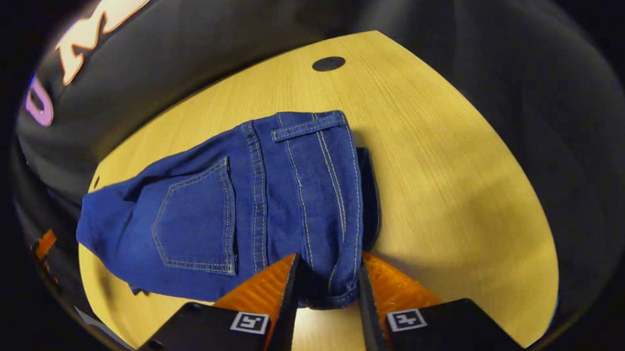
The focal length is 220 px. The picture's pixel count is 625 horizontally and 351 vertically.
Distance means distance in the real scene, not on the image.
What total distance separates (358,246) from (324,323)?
0.068m

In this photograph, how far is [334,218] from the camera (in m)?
0.133

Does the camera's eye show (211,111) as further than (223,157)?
Yes

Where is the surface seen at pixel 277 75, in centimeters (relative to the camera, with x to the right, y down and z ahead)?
(-5.7, -17.5, 28.8)

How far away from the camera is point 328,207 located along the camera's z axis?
5.36 inches

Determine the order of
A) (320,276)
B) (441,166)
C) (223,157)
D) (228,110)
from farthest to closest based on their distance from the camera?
(228,110) → (223,157) → (441,166) → (320,276)

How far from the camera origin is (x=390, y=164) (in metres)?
0.156

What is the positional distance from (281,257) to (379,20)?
450mm

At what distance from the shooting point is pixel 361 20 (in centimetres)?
28.2

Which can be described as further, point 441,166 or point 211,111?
point 211,111

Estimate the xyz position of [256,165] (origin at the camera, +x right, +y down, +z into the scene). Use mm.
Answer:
(-45, -9, 164)

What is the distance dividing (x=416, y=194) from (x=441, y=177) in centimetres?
2.6

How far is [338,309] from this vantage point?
4.31 inches

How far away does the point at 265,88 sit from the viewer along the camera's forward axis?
27.5cm

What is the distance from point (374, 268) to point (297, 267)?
0.045 metres

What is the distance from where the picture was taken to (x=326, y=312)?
111 mm

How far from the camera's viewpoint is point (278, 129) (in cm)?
15.8
